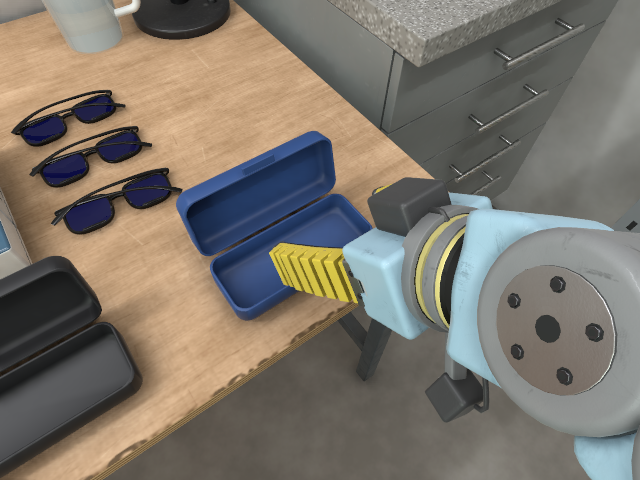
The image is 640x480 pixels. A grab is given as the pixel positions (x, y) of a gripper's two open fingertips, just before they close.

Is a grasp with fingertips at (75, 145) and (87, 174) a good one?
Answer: Yes

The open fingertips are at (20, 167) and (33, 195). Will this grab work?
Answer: No

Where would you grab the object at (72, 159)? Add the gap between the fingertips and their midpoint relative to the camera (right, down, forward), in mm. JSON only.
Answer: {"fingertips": [[87, 142], [97, 166]], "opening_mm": 49, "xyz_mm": [-297, -112, 567]}

